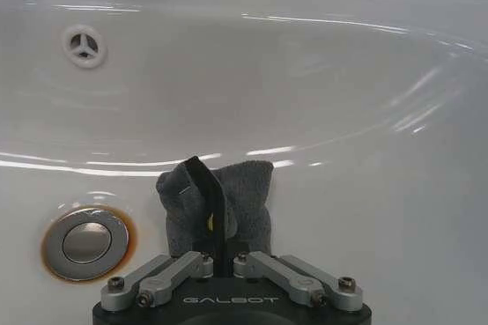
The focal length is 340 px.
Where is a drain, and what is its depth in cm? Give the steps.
Position in the image: (86, 244)
Edge pixels: (45, 259), (127, 228)
Apparent size = √((127 - 45)² + (259 - 228)²) = 88 px
True size ≈ 6.0 cm
Distance = focal length × true size / apparent size = 340 × 6.0 / 88 = 23.2 cm
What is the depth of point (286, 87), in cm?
24.5
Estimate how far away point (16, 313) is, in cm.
21.6
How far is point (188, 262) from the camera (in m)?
0.14
